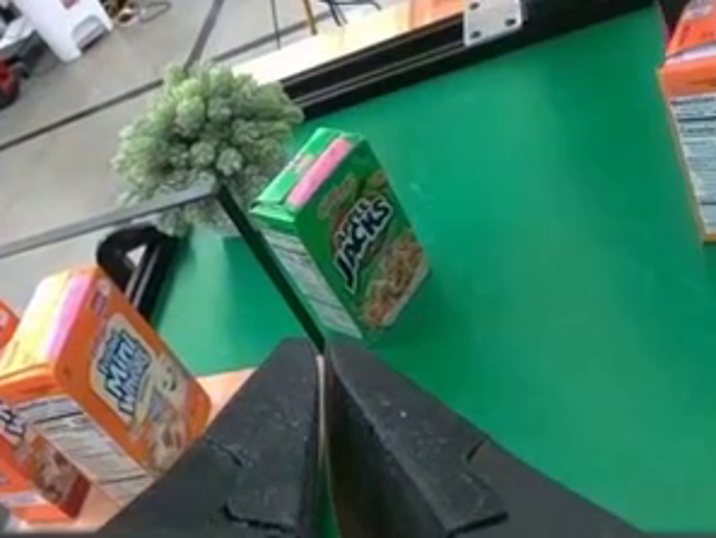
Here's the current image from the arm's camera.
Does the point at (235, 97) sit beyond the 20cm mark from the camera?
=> Yes
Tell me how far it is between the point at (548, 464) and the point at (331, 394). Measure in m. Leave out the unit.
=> 0.342
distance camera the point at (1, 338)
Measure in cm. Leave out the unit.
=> 41.4
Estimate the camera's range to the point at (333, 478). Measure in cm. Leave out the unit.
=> 9.4
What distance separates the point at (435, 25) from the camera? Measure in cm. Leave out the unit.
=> 74.4
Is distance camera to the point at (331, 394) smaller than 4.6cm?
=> No
